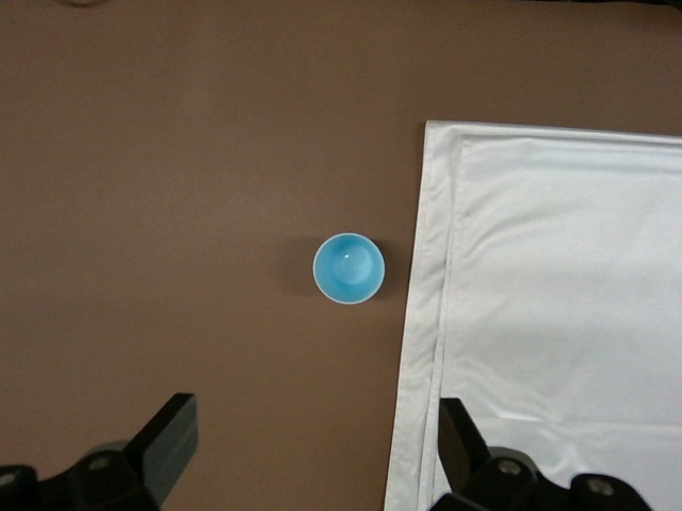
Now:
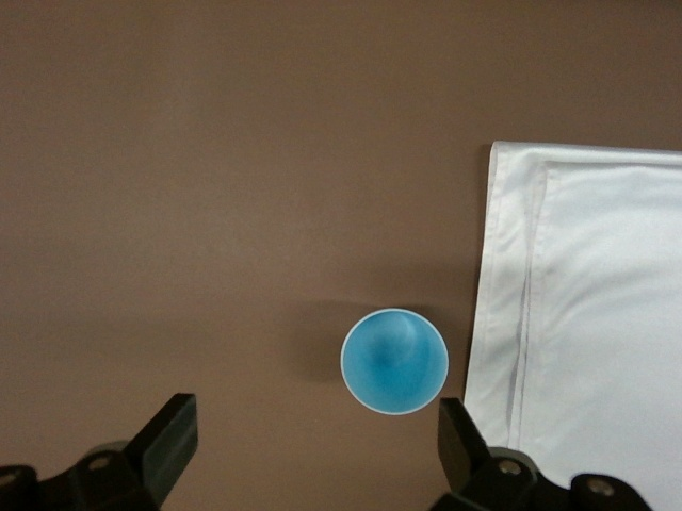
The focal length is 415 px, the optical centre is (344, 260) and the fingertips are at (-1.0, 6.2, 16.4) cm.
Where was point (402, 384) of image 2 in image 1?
[355, 284]
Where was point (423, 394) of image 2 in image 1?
[369, 289]
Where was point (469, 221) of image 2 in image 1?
[410, 179]
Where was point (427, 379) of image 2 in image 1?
[372, 279]
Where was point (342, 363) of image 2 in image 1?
[314, 271]
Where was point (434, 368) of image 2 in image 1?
[376, 271]
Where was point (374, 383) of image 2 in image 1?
[337, 284]
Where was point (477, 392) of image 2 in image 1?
[416, 300]
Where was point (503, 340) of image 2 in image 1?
[434, 264]
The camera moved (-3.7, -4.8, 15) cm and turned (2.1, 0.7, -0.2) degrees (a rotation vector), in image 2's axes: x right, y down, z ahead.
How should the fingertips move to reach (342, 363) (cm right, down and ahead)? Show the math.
Same point in image 1: (314, 271)
Lens distortion: small
With the camera's turn undone = (314, 271) rotated by (-2.1, -0.7, 0.2) degrees = (309, 286)
Disparity in y = 286 - 363 = -77 px
Pixels from centre = 286 - 260 = 26 px
Depth = (focal length · move down - pixels from centre · move ahead) / disparity = (415 · (-4.8) - 26 · 15) / (-77) = (-1992 - 390) / (-77) = -2382 / (-77) = 30.9 cm
Right of the camera = (x - centre x) · depth / focal length = (342 - 344) · 30.9 / 415 = -0.1 cm
Down from the camera = (y - centre y) · depth / focal length = (363 - 260) · 30.9 / 415 = 7.7 cm
From the fingertips = (right, down, depth) - fingertips = (-0.1, 7.7, 30.9) - (-1.0, 6.2, 16.4) = (0.9, 1.5, 14.5) cm
Would the fingertips close on that exact spot? no
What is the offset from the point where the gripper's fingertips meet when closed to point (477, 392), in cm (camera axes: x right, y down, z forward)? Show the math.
Same point in image 1: (416, 300)
Lens distortion: small
With the camera's turn undone = (416, 300) rotated by (-2.1, -0.7, 0.2) degrees = (411, 316)
Disparity in y = 316 - 392 = -76 px
Pixels from centre = 316 - 260 = 56 px
Depth = (focal length · move down - pixels from centre · move ahead) / disparity = (415 · (-4.8) - 56 · 15) / (-76) = (-1992 - 840) / (-76) = -2832 / (-76) = 37.3 cm
Right of the camera ≈ 12.1 cm
Down from the camera ≈ 12.0 cm
From the fingertips = (right, down, depth) - fingertips = (12.1, 12.0, 37.3) - (-1.0, 6.2, 16.4) = (13.1, 5.8, 20.9) cm
Would the fingertips close on that exact spot? no
